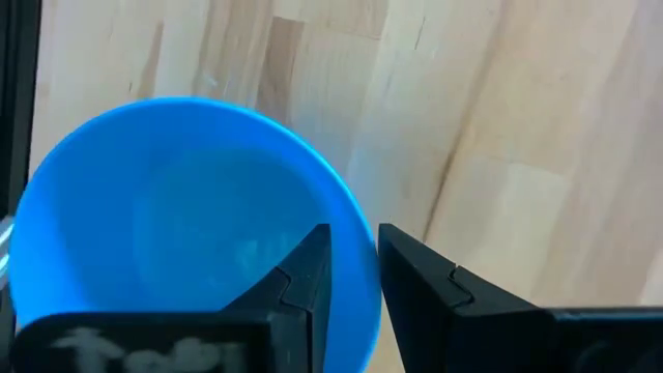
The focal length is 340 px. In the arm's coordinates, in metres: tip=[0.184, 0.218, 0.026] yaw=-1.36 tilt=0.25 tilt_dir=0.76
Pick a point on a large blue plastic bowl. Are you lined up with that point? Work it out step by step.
Large blue plastic bowl: at (180, 179)
Spot straight below the gripper: (362, 242)
Gap right in the image ≈ -0.075 m
Gap up in the image ≈ 0.016 m
Image right, in the arm's axes = (cos(yaw), sin(yaw)) = (cos(-1.36), sin(-1.36)) = (0.209, -0.978)
Image up, in the arm's axes = (-sin(yaw), cos(yaw)) = (0.978, 0.209)
Move = gap right × image right + gap up × image up = -0.075 × (0.209, -0.978) + 0.016 × (0.978, 0.209) = (0.000, 0.077) m
Goal = tip + move = (0.184, 0.218) + (0.000, 0.077) = (0.184, 0.295) m
Length of the move = √(0.000² + 0.077²) = 0.077 m
Lined up (within 0.02 m)? 0.077 ≥ 0.02, so no
